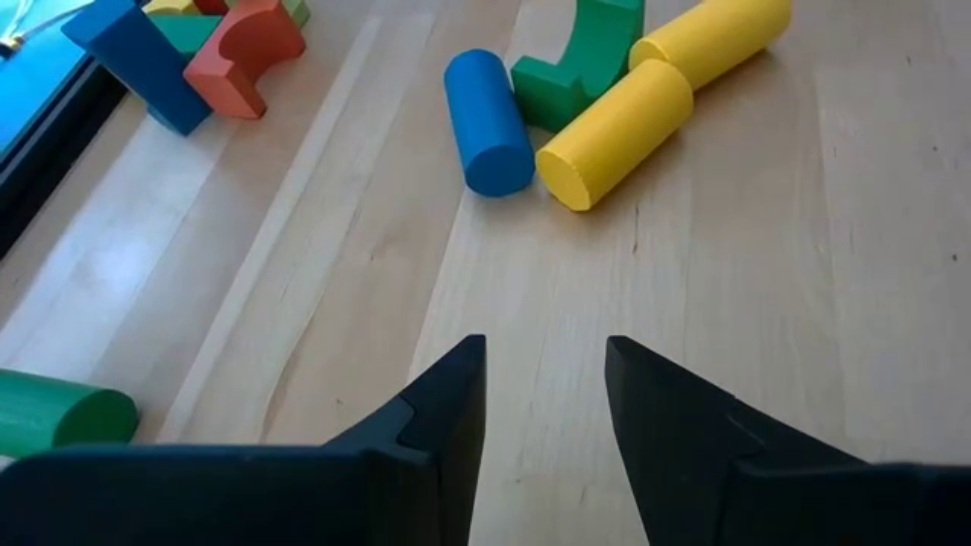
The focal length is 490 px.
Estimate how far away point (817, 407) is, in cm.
14.8
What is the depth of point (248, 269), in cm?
21.7
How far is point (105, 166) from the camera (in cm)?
27.2
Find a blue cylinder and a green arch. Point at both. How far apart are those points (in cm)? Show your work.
Blue cylinder: pixel (489, 103), depth ≈ 19.7 cm
Green arch: pixel (577, 61), depth ≈ 21.0 cm
Offset across the image ≈ 4.4 cm
Depth offset = 21.0 − 19.7 = 1.3 cm
Straight-line distance = √(offset across the image² + depth offset²) = √(4.4² + 1.3²) = 4.6 cm
